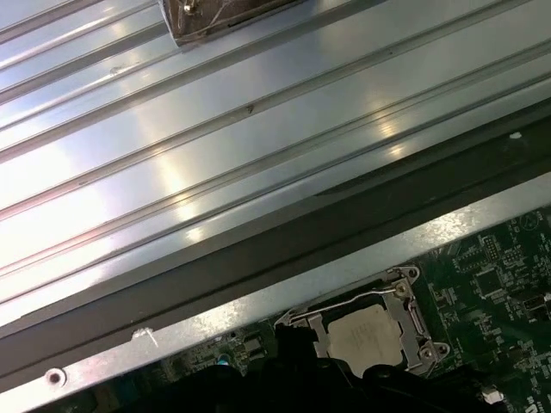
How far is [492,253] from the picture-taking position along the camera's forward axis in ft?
0.75

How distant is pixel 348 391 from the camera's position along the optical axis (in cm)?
9.9

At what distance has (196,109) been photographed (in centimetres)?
25.4

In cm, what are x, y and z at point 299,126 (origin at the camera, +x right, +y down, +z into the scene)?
(1.8, -6.3, 25.4)

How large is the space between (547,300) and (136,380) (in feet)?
0.92

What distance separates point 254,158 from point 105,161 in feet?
0.37

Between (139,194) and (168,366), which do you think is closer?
(168,366)

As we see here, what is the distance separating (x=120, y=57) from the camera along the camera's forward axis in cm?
25.2

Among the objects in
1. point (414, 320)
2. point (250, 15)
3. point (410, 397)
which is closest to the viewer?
point (410, 397)

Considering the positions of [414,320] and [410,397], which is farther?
[414,320]

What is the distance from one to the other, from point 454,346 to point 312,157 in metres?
0.17

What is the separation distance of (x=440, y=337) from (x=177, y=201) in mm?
210

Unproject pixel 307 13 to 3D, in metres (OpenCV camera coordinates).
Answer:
(0.024, -0.146, 0.250)

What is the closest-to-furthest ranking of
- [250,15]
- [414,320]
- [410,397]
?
1. [410,397]
2. [414,320]
3. [250,15]

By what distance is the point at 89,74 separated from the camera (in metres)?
0.25

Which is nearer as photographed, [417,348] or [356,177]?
[417,348]

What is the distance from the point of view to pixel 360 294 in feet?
0.74

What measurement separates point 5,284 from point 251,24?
271 millimetres

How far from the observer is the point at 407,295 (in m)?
0.23

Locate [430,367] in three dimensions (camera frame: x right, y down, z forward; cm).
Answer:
(10.6, 10.7, 22.9)

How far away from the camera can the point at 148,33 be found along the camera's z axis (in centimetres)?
25.1

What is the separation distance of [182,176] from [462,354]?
0.23 m

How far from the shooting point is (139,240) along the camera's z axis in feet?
0.84
